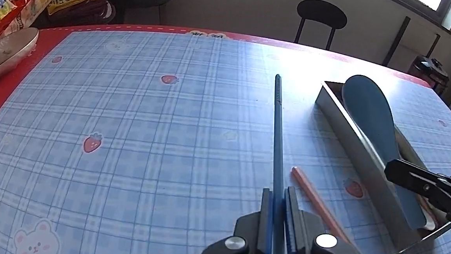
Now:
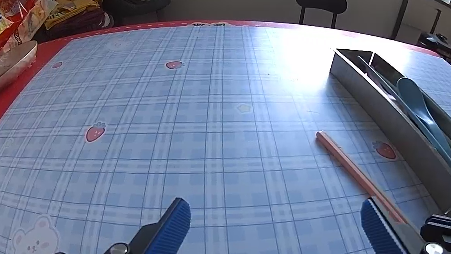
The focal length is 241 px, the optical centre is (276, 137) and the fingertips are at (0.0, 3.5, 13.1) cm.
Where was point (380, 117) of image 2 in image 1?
[354, 156]
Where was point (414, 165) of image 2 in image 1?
[378, 205]
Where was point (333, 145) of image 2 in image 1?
[305, 181]
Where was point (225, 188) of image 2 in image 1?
[206, 212]
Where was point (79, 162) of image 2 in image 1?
[77, 172]
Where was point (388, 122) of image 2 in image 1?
[360, 163]
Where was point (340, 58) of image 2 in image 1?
[325, 92]
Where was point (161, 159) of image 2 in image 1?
[152, 179]
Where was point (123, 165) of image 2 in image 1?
[118, 181]
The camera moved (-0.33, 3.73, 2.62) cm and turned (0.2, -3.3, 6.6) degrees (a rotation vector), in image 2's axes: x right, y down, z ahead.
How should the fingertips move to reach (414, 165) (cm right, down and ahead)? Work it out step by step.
Match in image 1: (378, 205)
Lens distortion: too large to triangulate
Depth ≈ 23.2 cm
Right of the camera ≈ 15.1 cm
Down from the camera ≈ 3.1 cm
From the fingertips = (right, down, depth) − fingertips = (15.1, 3.1, 23.2) − (0.0, 3.5, 13.1) = (15.1, -0.4, 10.1) cm
Between the fingers? no
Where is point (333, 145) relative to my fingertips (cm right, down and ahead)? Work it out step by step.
Match in image 1: (305, 181)
Lens distortion: small
Without the rotation = (305, 181) rotated by (-0.2, 3.3, -6.6) degrees = (324, 178)
Disparity in y = 178 − 145 = 33 px
Pixels from centre = 178 − 137 = 41 px
Depth = (focal length × move down − pixels from centre × move ahead) / disparity = (241 × 3.73 − 41 × 2.62) / 33 = (898.93 − 107.42) / 33 = 791.51 / 33 = 24.0 cm
Right of the camera = (x − centre x) × depth / focal length = (333 − 276) × 24.0 / 241 = 5.7 cm
Down from the camera = (y − centre y) × depth / focal length = (145 − 137) × 24.0 / 241 = 0.8 cm
From the fingertips = (right, down, depth) − fingertips = (5.7, 0.8, 24.0) − (0.0, 3.5, 13.1) = (5.7, -2.7, 10.9) cm
Between the fingers? no
